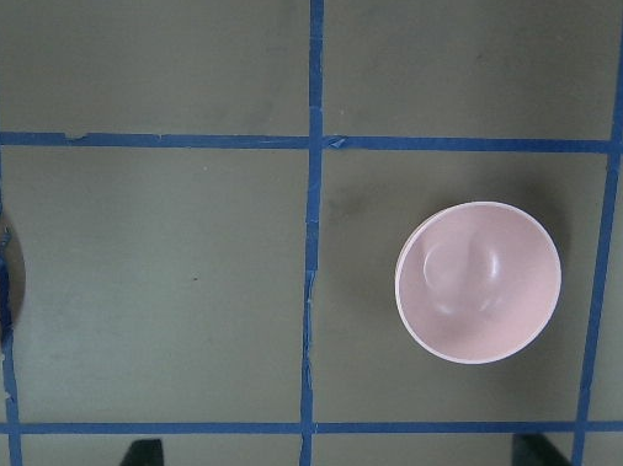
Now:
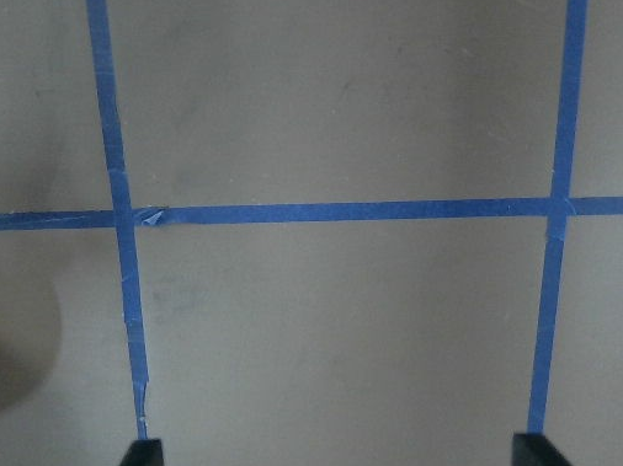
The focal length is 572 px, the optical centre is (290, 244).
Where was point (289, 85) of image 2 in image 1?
[441, 54]
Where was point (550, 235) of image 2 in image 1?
[610, 167]
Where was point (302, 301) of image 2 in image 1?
[436, 210]
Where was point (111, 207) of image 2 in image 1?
[308, 134]
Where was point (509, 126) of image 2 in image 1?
[584, 89]
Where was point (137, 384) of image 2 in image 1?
[308, 272]
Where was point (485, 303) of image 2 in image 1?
[564, 215]
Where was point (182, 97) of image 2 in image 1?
[368, 58]
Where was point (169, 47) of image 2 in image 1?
[363, 23]
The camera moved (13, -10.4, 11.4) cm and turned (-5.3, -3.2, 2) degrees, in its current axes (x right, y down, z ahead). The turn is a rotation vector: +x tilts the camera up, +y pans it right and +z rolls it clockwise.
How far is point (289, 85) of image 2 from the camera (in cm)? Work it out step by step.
Same point in image 1: (441, 54)
Lens distortion: small
Without the rotation = (441, 54) rotated by (5.3, 3.2, -2) degrees = (474, -17)
Disparity in x = 474 - 289 = 185 px
Pixels from centre = 474 - 290 = 184 px
Depth = (focal length · move right - pixels from centre · move ahead) / disparity = (572 · 13 - 184 · 11.4) / 185 = (7436 - 2097.6) / 185 = 5338.4 / 185 = 28.9 cm
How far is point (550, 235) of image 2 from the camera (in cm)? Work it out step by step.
Same point in image 1: (610, 167)
Lens distortion: small
Without the rotation = (610, 167) rotated by (5.3, 3.2, -2) degrees = (656, 96)
Disparity in y = 96 - 235 = -139 px
Pixels from centre = 96 - 244 = -148 px
Depth = (focal length · move down - pixels from centre · move ahead) / disparity = (572 · (-10.4) - (-148) · 11.4) / (-139) = (-5948.8 - (-1687.2)) / (-139) = -4261.6 / (-139) = 30.7 cm
